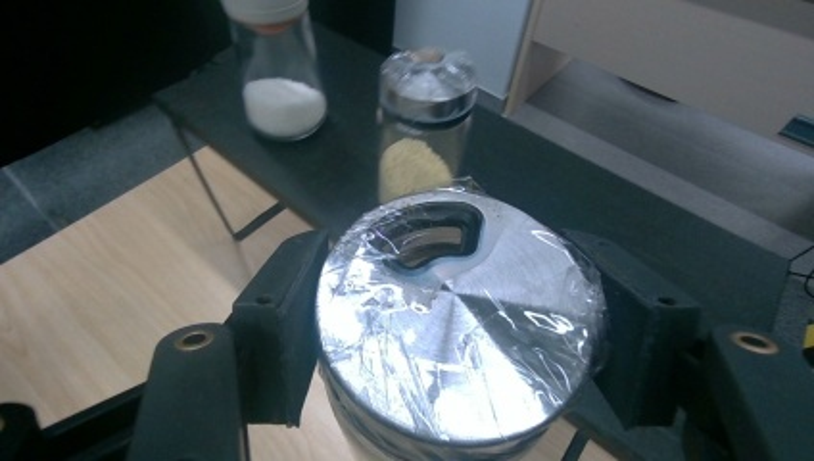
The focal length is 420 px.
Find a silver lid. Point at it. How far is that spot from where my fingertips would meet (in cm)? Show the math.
Where the fingertips would meet: at (439, 255), depth ≈ 11.2 cm
Silver lid: at (461, 314), depth ≈ 7.9 cm
Ahead = object depth - fingertip depth = 7.9 - 11.2 = -3.3 cm
Right of the fingertips ≈ 0.2 cm
Down from the fingertips ≈ 0.9 cm
Distance = sqrt(ahead^2 + right^2 + down^2) = sqrt((-3.3)^2 + 0.2^2 + 0.9^2) = 3.4 cm
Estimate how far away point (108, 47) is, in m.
0.911
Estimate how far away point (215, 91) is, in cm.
43.4
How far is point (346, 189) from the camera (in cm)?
36.0
